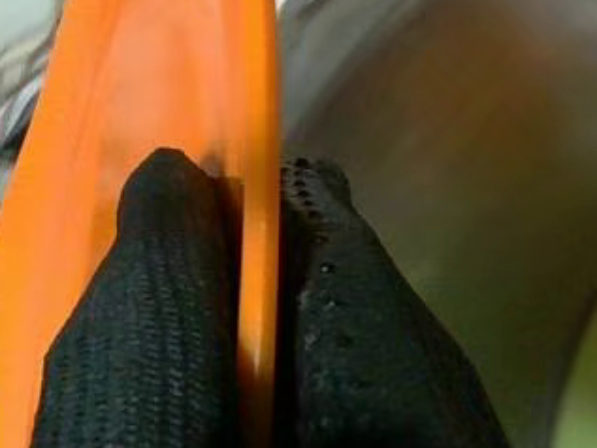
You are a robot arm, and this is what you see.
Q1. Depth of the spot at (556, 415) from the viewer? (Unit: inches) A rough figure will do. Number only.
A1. 12

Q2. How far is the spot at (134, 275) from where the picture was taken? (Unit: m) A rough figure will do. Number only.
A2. 0.07

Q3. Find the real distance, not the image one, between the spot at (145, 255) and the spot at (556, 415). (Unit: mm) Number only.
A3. 281

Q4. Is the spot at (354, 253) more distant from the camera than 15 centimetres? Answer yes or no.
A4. no

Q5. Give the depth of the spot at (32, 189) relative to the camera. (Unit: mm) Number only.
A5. 217

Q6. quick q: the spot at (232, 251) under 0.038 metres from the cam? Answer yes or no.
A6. no

